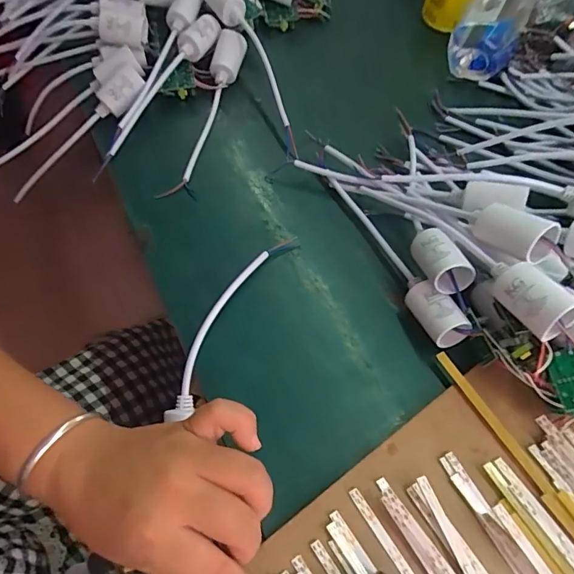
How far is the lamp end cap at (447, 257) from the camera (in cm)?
32.2
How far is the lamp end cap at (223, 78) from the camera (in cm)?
44.8
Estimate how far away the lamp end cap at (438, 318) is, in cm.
33.0
